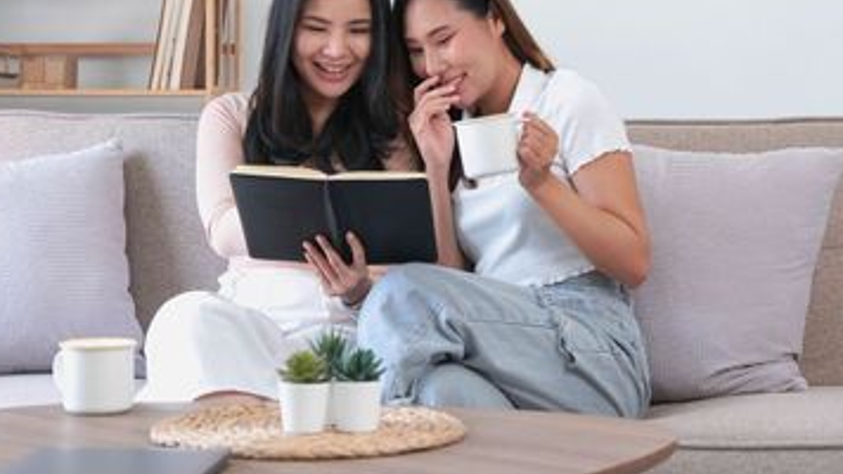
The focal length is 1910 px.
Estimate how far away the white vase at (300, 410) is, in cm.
189.6
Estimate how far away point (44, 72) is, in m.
5.160
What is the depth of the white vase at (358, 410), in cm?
190.2
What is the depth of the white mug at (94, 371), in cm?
208.4
